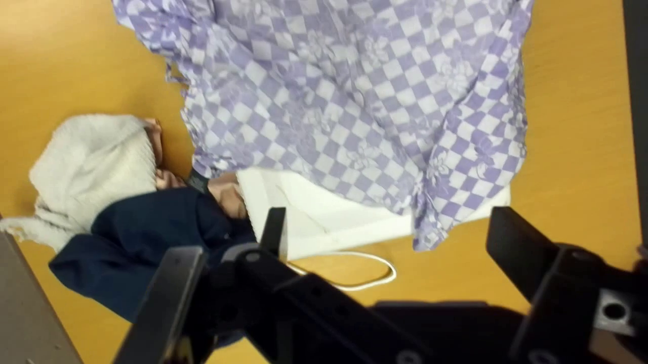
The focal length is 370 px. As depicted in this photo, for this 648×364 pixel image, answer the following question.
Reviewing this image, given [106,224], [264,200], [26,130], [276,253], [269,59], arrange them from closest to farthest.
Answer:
[276,253], [269,59], [264,200], [106,224], [26,130]

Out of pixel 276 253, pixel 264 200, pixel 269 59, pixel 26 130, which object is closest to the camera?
pixel 276 253

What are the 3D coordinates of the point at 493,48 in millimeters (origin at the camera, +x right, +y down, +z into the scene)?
(146, -115, 319)

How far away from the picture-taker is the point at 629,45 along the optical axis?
499mm

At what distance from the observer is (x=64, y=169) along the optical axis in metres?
0.450

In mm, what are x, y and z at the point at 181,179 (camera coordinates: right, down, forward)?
(-200, -4, 525)

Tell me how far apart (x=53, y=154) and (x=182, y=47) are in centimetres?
27.4

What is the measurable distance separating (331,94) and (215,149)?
119 mm

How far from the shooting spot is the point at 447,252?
57.9cm

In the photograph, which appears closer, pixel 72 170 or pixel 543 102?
pixel 72 170

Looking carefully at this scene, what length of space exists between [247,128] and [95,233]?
0.256 meters

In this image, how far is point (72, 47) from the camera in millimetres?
488

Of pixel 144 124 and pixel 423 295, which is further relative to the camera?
pixel 423 295

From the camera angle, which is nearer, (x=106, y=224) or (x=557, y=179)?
(x=106, y=224)

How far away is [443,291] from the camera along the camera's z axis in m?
0.597

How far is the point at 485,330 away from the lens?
8.3cm

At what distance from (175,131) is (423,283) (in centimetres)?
43.8

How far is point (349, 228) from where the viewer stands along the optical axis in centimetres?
39.4

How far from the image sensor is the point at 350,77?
1.083 feet

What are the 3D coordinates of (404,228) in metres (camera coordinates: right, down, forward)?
(0.088, 0.050, 0.400)

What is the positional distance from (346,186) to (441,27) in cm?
16.4

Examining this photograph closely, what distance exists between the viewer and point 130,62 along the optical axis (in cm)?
49.3

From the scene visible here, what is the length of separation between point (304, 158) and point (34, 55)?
16.25 inches
